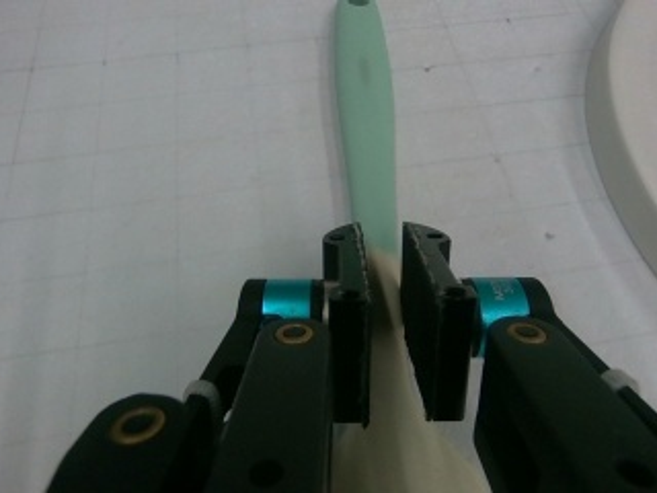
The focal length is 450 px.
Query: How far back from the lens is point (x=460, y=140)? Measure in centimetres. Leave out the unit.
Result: 13.4
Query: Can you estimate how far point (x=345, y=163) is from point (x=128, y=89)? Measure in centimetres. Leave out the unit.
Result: 7.5
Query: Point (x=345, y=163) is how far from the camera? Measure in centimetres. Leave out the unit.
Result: 13.0
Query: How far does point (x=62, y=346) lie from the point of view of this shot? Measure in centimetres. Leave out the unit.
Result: 10.7
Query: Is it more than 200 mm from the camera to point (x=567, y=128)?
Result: Nope
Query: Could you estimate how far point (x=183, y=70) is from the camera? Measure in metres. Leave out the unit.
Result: 0.148
